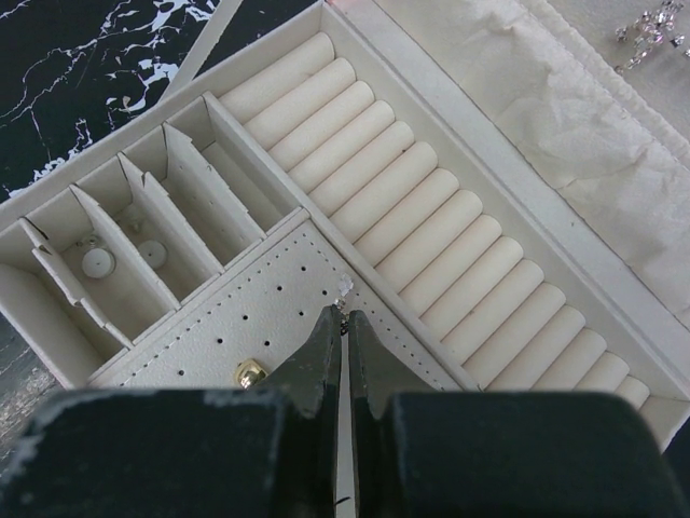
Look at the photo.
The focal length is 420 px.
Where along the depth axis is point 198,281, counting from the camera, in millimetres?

181 millimetres

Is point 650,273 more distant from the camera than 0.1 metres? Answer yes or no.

yes

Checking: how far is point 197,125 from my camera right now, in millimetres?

175 millimetres

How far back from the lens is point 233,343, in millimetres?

150 millimetres

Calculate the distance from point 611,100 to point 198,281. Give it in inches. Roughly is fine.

7 inches

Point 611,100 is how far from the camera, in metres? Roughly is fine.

0.14 metres

